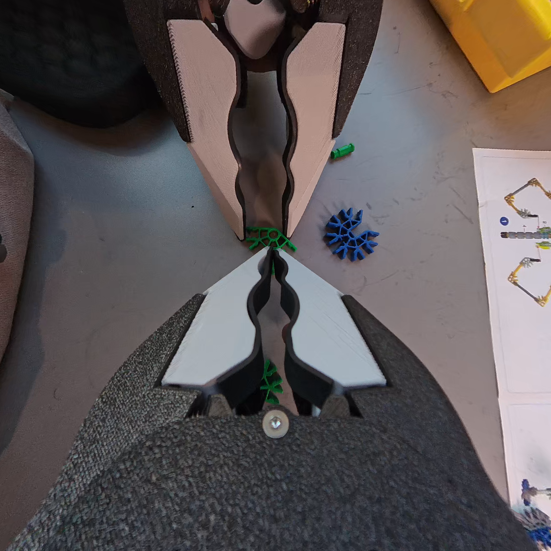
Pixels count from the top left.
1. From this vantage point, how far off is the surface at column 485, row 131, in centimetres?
19 centimetres
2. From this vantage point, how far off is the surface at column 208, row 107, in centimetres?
10 centimetres
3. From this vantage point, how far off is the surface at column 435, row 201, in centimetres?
18 centimetres
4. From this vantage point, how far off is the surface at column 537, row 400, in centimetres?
16 centimetres
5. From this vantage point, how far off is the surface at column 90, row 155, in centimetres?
16 centimetres
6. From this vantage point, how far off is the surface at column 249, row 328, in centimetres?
8 centimetres
